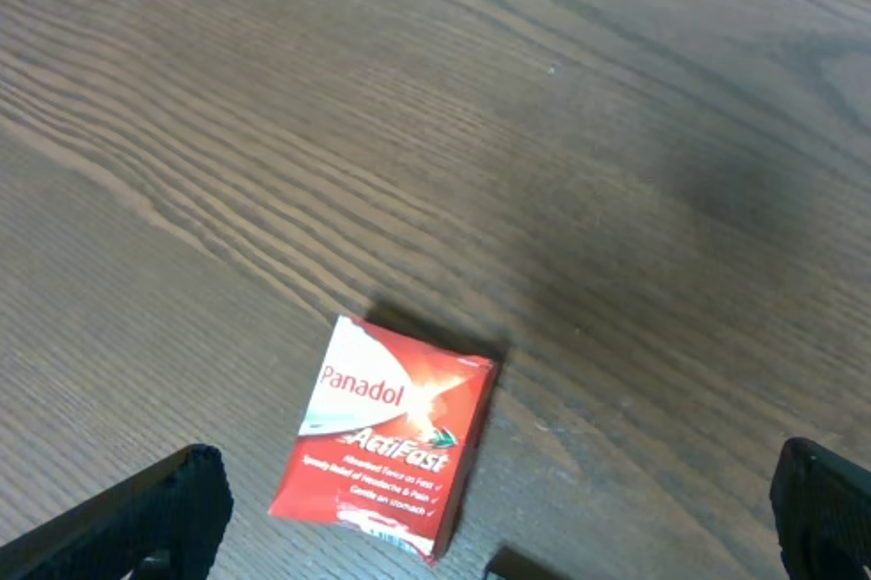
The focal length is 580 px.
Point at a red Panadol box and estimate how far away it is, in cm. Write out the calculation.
Pixel: (381, 457)
Edge pixels: (358, 528), (415, 340)
Size in the image = √((415 - 358)² + (528 - 340)²) = 196 px
Real size ≈ 7.7 cm
Depth = focal length × real size / size in the image = 580 × 7.7 / 196 = 22.8 cm
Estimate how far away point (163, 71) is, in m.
0.343
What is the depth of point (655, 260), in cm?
28.3
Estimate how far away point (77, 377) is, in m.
0.285
